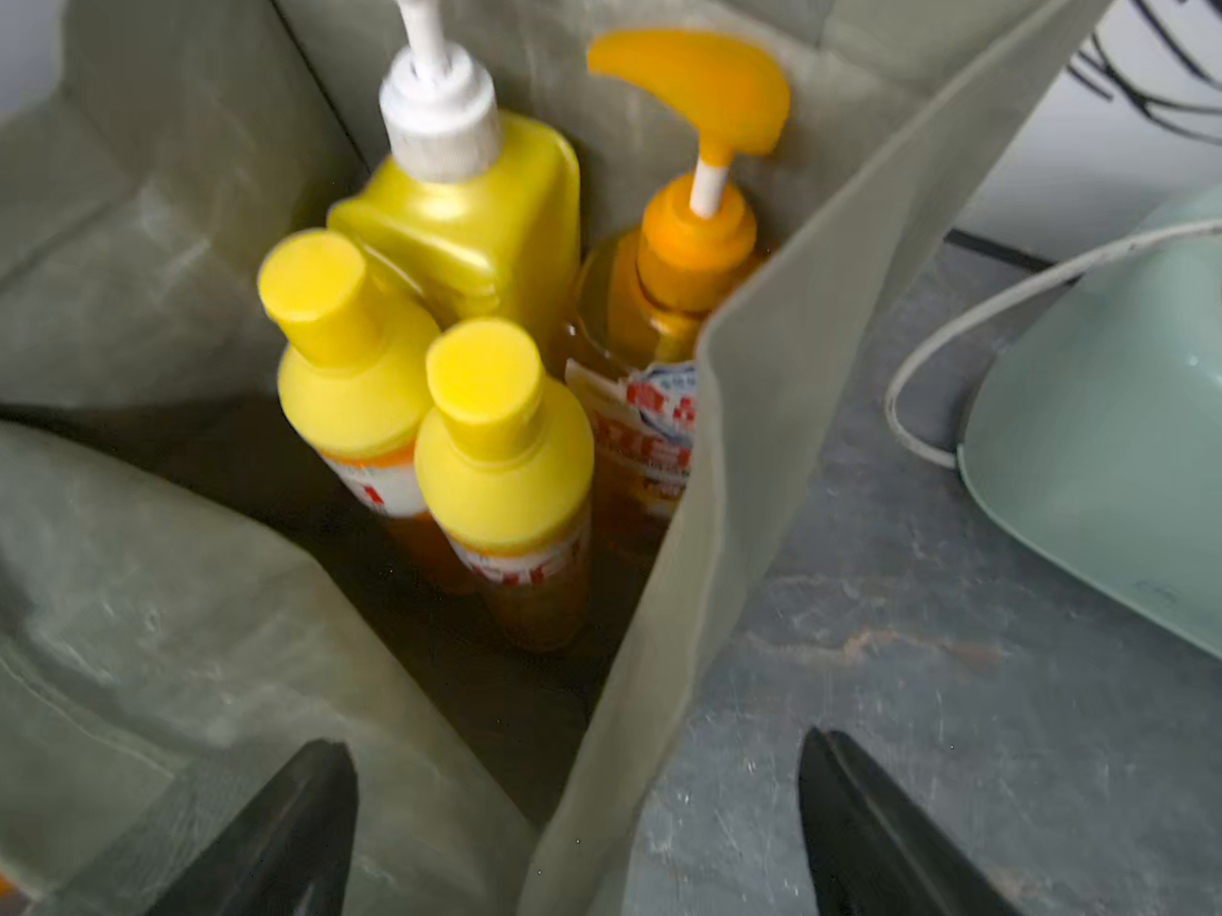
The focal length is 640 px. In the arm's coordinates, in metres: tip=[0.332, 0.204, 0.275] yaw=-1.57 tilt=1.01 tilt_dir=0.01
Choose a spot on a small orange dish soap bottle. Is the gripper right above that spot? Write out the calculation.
Small orange dish soap bottle: pixel (654, 280)
Where the gripper would land: (580, 770)
Gap right in the image: about 0.022 m
Gap up in the image: about 0.128 m
Image right, in the arm's axes = (cos(yaw), sin(yaw)) = (cos(-1.57), sin(-1.57)) = (0.001, -1.000)
Image up, in the arm's axes = (-sin(yaw), cos(yaw)) = (1.000, 0.001)
Move = gap right * image right + gap up * image up = 0.022 * (0.001, -1.000) + 0.128 * (1.000, 0.001) = (0.128, -0.022) m
Target = tip + move = (0.332, 0.204) + (0.128, -0.022) = (0.460, 0.182) m
Distance to move = sqrt(0.128^2 + (-0.022)^2) = 0.130 m
Lined up (within 0.02 m)? 0.130 >= 0.02, so no
